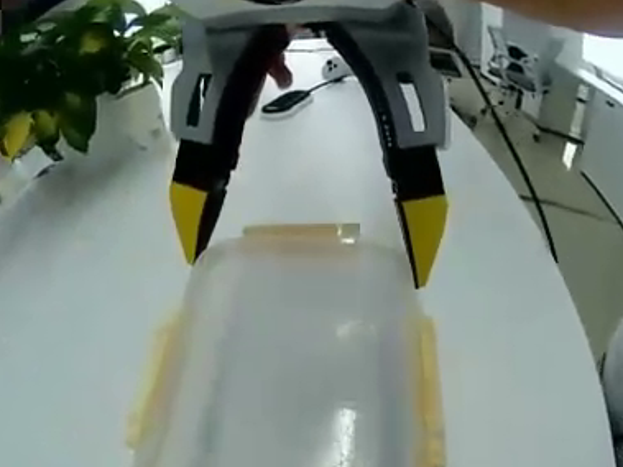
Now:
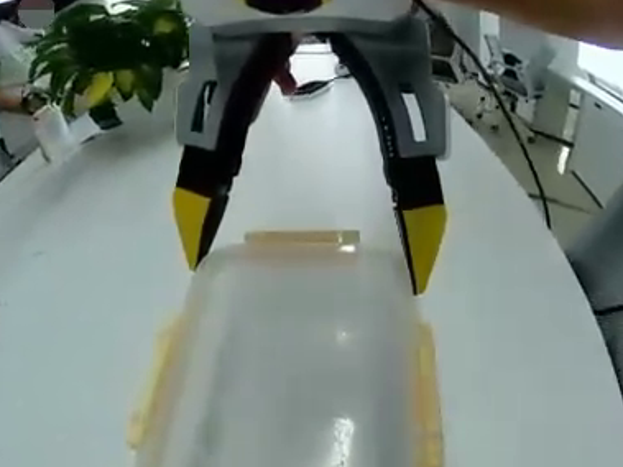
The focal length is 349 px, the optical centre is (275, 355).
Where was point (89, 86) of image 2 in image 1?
[9, 132]
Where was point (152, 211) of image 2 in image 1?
[64, 317]
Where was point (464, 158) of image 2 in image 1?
[480, 217]
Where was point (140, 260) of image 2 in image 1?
[44, 406]
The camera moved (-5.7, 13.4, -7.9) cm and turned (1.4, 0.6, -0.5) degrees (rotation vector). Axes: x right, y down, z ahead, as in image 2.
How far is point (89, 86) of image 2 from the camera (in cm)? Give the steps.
Match in image 1: (9, 132)
Lens distortion: too large to triangulate
Estimated depth ≈ 36.1 cm
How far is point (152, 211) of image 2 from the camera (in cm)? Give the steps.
Match in image 1: (64, 317)
Lens distortion: too large to triangulate
Estimated depth ≈ 35.5 cm
